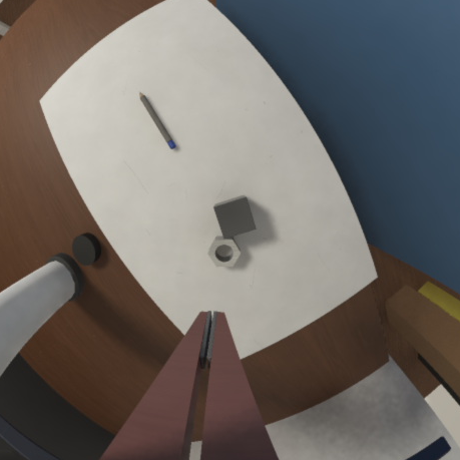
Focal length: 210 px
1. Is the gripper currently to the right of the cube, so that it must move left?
no
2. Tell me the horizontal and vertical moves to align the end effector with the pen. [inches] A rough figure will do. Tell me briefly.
4 in left and 6 in up, roughly.
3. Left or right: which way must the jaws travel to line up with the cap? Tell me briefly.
My answer: left.
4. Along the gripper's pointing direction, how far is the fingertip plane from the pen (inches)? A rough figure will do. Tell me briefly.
I'd say 7 in.
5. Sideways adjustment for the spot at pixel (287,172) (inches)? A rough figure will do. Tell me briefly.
Looks like 3 in right.
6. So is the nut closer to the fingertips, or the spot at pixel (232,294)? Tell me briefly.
The closer one is the nut.
